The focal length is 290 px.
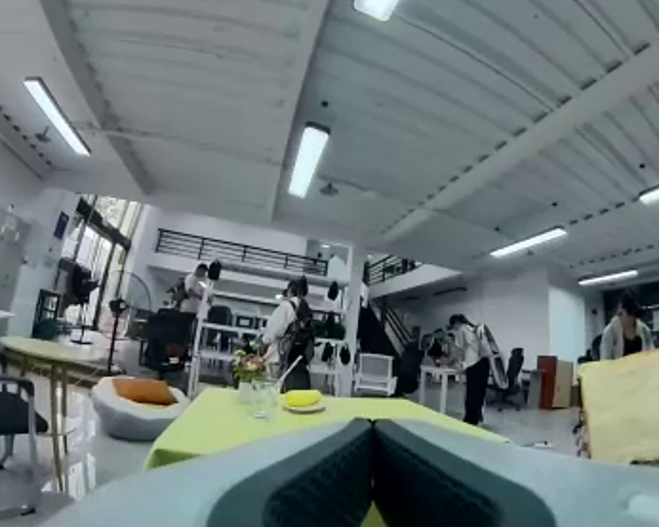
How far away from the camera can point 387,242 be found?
15.721 feet

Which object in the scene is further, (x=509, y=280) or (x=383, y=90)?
(x=509, y=280)

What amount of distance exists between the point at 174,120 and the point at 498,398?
21.206 feet

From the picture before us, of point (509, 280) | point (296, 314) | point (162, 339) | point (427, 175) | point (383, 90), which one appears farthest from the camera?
point (509, 280)

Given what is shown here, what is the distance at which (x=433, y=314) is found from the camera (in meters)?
6.035

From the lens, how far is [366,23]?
156.1cm

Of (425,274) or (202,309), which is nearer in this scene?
(202,309)

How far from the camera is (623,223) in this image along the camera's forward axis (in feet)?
9.182

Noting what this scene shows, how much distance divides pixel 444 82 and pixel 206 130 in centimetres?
231.9

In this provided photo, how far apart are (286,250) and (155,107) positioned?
12.113 feet

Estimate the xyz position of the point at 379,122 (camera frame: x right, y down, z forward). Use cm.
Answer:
(42.6, -127.5, 242.6)

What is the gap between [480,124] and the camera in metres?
2.156

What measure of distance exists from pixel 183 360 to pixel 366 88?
3751 millimetres

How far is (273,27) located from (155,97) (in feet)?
4.737

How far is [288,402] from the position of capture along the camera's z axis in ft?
2.744

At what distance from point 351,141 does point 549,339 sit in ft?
15.335

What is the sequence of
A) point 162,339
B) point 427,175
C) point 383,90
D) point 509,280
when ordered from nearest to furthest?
point 383,90, point 427,175, point 162,339, point 509,280

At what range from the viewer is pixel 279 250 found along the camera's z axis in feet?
19.189

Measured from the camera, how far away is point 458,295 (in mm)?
5799

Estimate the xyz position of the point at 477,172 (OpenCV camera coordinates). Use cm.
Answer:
(150.3, -97.4, 267.1)

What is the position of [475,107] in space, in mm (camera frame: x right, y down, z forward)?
(1144, -1300, 2003)

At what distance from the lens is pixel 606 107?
1.365 m

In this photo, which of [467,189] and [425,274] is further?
[425,274]
